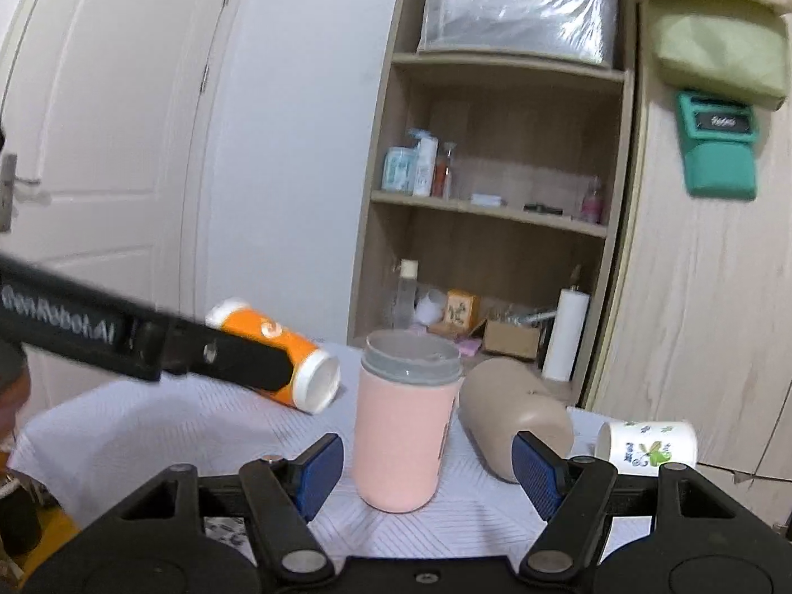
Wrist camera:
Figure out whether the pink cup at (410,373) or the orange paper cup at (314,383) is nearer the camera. In this photo, of the orange paper cup at (314,383) and the pink cup at (410,373), the one closer to the camera is the pink cup.
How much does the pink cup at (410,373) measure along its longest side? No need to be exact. Judging from the image, the pink cup at (410,373) is about 12 centimeters long.
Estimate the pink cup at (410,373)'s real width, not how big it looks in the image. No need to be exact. To grasp the pink cup at (410,373), the gripper must open about 6 centimeters.
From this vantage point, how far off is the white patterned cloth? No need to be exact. The camera sees the white patterned cloth at a depth of 25 centimeters.
